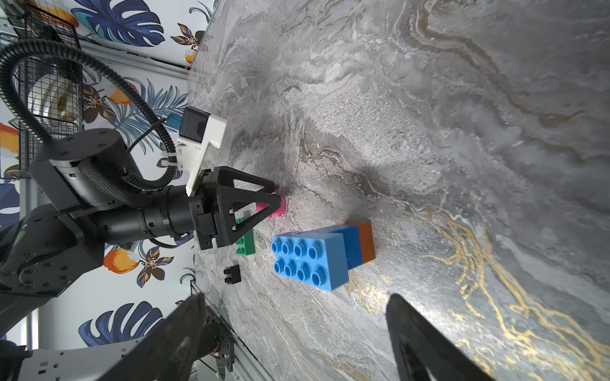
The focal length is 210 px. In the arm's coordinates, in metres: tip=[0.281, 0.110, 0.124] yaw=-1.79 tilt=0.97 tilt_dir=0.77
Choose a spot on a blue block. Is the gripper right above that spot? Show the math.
Blue block: at (310, 254)
Spot straight below the gripper: (414, 255)
Offset right in the picture: about -0.034 m
Offset up in the picture: about 0.008 m
Picture right, in the arm's axes = (cos(yaw), sin(yaw)) = (cos(-1.79), sin(-1.79)) = (-0.217, -0.976)
Picture up, in the arm's axes = (-sin(yaw), cos(yaw)) = (0.976, -0.217)
Move = offset right * picture right + offset up * picture up = -0.034 * (-0.217, -0.976) + 0.008 * (0.976, -0.217) = (0.015, 0.031) m
New position = tip + move = (0.281, 0.110) + (0.015, 0.031) = (0.296, 0.141) m
Length of the move = sqrt(0.015^2 + 0.031^2) = 0.034 m
Lined up (within 0.02 m)? 0.034 >= 0.02, so no
